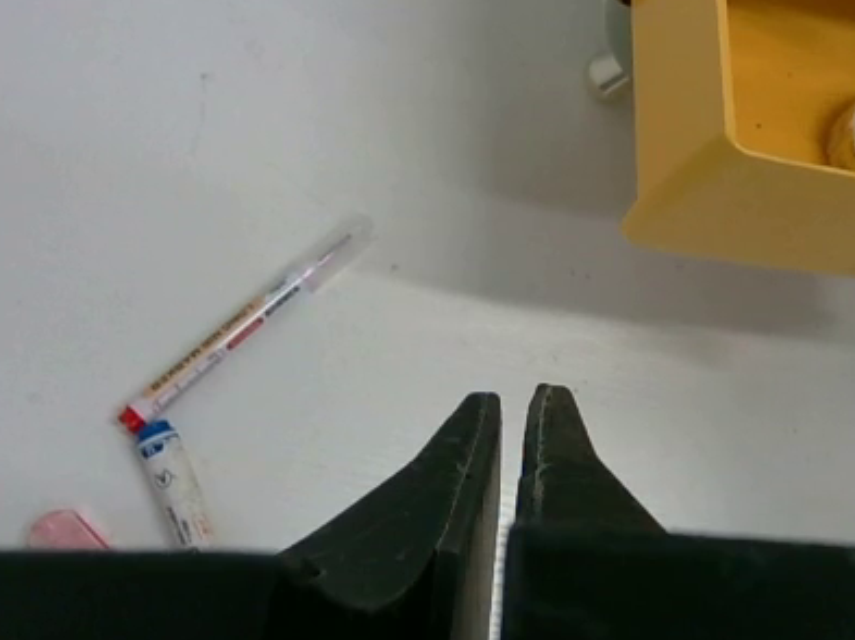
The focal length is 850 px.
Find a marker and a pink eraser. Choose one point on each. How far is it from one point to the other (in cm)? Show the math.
Marker: pixel (244, 316), depth ≈ 35.6 cm
Pink eraser: pixel (70, 527), depth ≈ 31.4 cm
Offset in the image plane ≈ 9.4 cm
Depth offset = 35.6 - 31.4 = 4.2 cm
Distance = √(offset in the image plane² + depth offset²) = √(9.4² + 4.2²) = 10.3 cm
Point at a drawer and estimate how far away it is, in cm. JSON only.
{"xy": [810, 22], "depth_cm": 37.7}
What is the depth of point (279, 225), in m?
0.38
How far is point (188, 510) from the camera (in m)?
0.33
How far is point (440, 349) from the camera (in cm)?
38.3
